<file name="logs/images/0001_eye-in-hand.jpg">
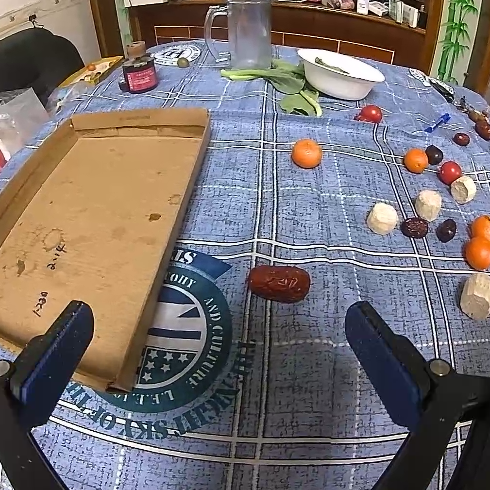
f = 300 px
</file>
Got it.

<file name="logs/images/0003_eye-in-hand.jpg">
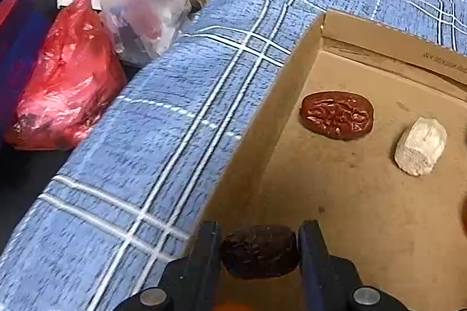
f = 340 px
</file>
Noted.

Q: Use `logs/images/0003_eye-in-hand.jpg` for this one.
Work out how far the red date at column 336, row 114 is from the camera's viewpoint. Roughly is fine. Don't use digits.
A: twenty centimetres
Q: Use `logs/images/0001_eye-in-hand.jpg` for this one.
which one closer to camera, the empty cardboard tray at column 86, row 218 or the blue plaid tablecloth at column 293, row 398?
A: the blue plaid tablecloth
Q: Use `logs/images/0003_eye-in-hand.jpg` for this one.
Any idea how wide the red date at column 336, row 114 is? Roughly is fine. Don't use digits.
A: three centimetres
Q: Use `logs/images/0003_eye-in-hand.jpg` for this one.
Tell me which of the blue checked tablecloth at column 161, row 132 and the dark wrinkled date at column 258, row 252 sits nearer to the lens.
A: the dark wrinkled date
